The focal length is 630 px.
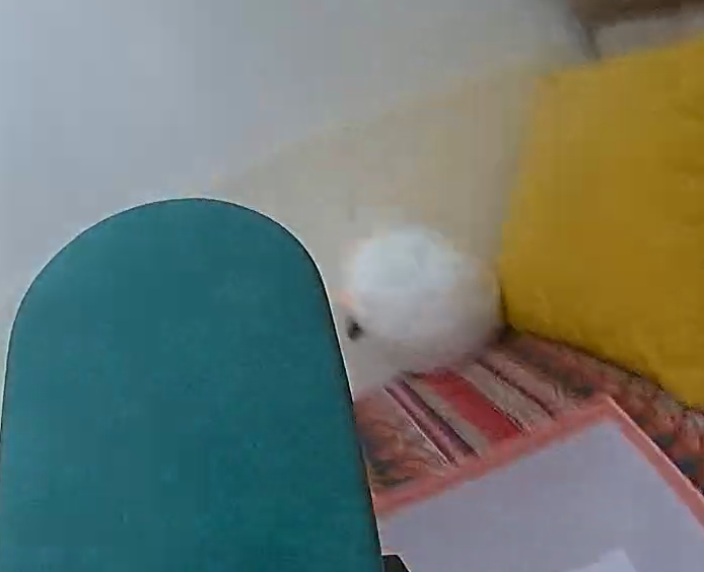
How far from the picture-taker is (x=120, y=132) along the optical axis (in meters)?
0.643

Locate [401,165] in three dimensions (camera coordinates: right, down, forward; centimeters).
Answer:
(5.9, -13.6, 70.6)

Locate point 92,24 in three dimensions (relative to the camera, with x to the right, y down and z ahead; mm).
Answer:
(-266, -305, 619)

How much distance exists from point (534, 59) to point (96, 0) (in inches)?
20.49

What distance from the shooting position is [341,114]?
0.702 meters

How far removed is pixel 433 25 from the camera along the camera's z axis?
27.97 inches

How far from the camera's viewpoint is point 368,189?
27.66 inches

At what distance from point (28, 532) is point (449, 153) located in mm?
685

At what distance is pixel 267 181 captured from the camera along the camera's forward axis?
0.677 m

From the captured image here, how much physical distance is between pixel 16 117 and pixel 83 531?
66.5 centimetres

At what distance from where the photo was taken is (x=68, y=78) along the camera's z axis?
2.033 feet

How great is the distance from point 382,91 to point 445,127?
0.081m

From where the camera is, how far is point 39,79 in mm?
611

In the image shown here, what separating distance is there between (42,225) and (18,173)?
6.6cm

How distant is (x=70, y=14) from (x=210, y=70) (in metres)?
0.172

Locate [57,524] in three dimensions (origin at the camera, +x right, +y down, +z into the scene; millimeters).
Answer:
(-42, 34, 78)

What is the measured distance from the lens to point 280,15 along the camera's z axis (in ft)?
2.193

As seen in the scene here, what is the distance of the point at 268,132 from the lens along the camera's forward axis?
2.248 ft
